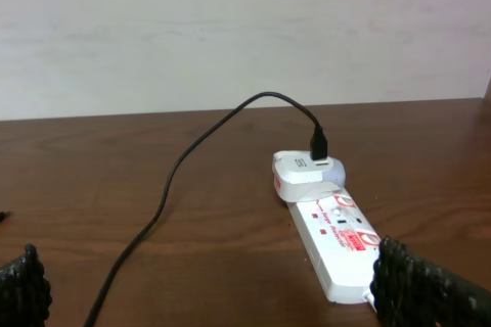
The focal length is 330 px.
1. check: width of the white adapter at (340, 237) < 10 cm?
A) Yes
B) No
A) Yes
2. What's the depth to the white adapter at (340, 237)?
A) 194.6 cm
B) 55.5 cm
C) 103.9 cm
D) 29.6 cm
D) 29.6 cm
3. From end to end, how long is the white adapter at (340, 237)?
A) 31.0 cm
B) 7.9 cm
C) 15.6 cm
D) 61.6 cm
C) 15.6 cm
